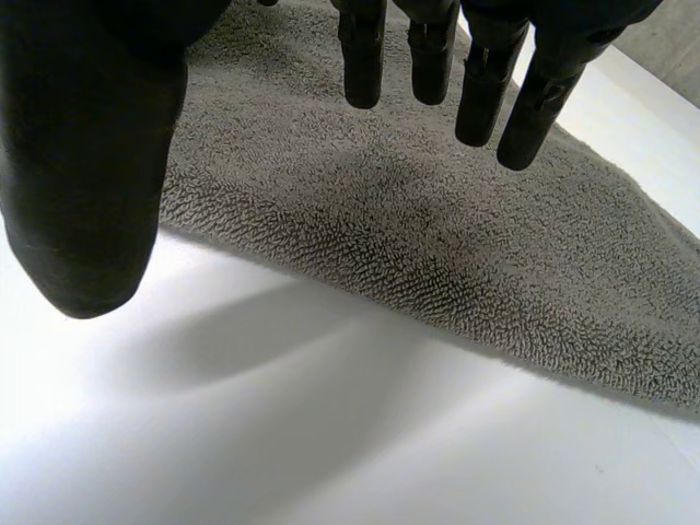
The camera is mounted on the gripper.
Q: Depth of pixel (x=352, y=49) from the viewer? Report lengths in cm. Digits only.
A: 14.5
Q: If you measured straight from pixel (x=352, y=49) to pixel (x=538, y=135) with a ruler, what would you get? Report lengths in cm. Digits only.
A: 6.7
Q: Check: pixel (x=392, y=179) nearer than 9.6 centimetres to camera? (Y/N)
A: N
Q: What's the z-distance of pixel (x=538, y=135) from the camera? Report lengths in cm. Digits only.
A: 13.7
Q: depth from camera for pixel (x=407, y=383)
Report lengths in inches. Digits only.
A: 6.4
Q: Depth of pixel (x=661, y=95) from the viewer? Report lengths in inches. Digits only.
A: 21.7
